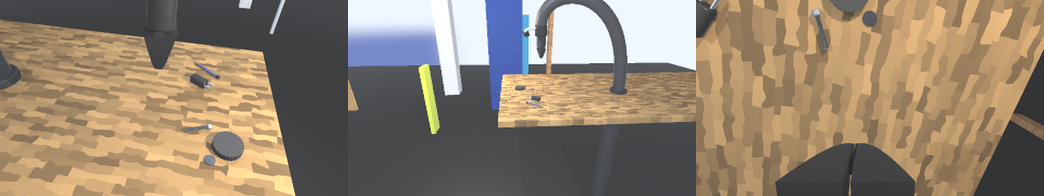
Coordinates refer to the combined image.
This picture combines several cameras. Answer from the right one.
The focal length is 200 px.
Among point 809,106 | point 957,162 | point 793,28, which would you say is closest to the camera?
point 793,28

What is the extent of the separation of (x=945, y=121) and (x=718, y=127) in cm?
37.6

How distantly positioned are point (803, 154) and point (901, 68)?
22.5 centimetres

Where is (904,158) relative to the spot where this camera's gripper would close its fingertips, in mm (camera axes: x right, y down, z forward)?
(77, 78, 230)

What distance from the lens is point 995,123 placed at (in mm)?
367

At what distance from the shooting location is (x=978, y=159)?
15.52 inches

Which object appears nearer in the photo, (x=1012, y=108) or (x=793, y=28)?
(x=793, y=28)

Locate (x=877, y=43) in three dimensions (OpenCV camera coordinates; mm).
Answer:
(12, -81, 292)

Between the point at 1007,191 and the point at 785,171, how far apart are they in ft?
6.124

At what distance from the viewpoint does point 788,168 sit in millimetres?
353

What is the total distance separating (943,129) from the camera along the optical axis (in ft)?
1.182

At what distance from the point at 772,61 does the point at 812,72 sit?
0.057m

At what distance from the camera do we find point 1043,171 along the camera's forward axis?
1552mm

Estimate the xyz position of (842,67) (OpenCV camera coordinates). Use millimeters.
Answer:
(-42, -46, 299)

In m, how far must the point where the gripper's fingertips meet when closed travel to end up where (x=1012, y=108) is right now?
0.346

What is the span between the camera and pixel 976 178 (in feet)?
1.355

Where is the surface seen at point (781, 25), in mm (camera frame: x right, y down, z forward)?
(-121, -98, 270)

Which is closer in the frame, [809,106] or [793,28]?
[793,28]

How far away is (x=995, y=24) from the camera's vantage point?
301mm

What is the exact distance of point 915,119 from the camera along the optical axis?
1.135 ft

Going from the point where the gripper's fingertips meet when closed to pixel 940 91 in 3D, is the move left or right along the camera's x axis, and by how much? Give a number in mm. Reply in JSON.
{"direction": "right", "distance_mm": 130}

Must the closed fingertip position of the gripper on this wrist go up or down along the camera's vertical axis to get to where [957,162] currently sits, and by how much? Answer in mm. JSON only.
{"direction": "down", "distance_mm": 90}

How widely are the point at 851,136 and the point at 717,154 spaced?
224 millimetres

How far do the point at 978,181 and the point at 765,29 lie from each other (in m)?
0.481

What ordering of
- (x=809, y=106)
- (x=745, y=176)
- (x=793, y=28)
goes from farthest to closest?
(x=745, y=176) > (x=809, y=106) > (x=793, y=28)

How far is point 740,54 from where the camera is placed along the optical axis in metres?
0.278
